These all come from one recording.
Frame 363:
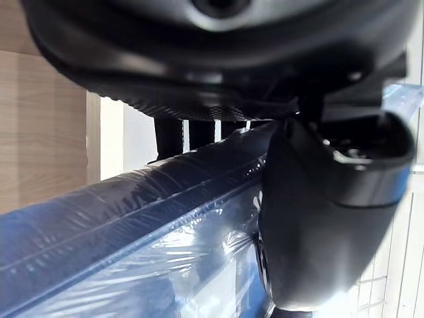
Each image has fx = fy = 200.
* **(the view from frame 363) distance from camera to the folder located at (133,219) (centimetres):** 6.2
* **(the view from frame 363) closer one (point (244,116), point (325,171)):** point (325,171)
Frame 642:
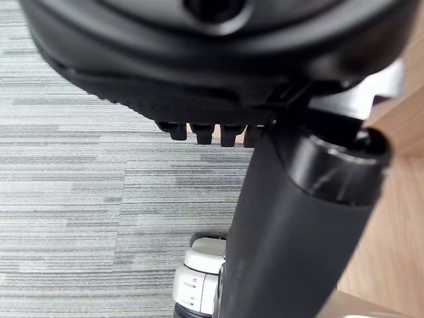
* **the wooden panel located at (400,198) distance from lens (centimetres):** 52.8
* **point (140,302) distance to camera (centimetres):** 50.0
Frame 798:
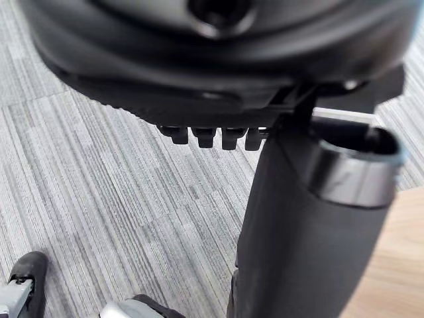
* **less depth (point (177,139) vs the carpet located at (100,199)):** point (177,139)
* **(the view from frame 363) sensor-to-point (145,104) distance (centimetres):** 6.2
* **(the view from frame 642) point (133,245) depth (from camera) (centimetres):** 53.9
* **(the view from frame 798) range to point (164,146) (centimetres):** 62.6
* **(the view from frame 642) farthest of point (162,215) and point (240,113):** point (162,215)
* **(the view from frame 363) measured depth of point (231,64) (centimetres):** 4.6
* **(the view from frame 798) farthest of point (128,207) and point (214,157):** point (214,157)
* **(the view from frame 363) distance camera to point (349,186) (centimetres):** 4.2
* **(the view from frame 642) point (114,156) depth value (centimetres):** 61.3
